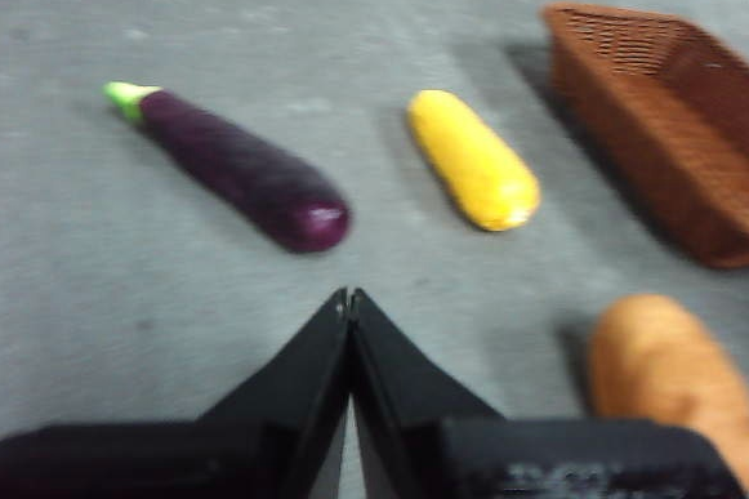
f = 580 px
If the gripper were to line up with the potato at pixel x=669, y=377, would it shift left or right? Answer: The answer is right.
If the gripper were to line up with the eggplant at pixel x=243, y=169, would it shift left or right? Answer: The answer is left.
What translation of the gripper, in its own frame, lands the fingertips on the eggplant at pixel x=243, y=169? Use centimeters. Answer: Go 5.8 cm to the left, 2.9 cm down and 18.8 cm forward.
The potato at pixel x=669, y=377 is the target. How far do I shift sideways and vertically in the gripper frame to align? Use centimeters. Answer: The in-plane displacement from the gripper axis to the potato at pixel x=669, y=377 amounts to 13.4 cm to the right and 8.8 cm down.
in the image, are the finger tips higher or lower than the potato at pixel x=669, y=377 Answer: In the image, the finger tips appear higher than the potato at pixel x=669, y=377.
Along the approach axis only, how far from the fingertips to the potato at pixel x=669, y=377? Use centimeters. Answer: About 8.8 cm, forward only.
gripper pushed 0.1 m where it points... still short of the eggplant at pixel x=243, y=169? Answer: yes
